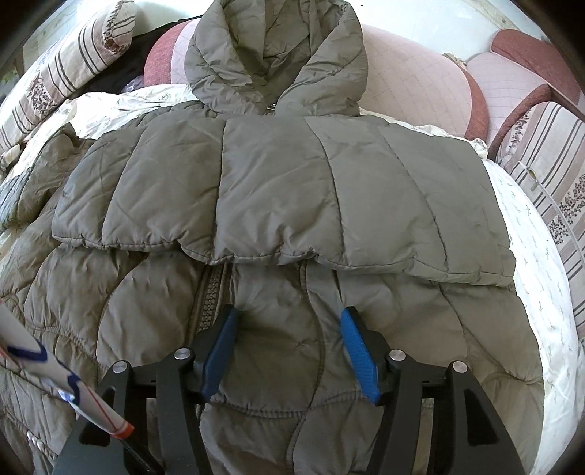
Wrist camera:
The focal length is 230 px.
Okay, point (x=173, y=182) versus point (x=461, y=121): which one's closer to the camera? point (x=173, y=182)
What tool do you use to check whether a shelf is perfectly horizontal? A spirit level
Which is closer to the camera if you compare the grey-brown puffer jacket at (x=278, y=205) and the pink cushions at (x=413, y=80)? grey-brown puffer jacket
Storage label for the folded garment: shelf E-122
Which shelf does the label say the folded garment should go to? The label says it should go to shelf E-122.
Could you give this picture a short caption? Folded puffer jacket in front of cushions
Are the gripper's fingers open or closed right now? Open
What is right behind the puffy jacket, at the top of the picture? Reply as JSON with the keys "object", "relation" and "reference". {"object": "pink and patterned cushions", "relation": "behind", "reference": "puffer jacket"}
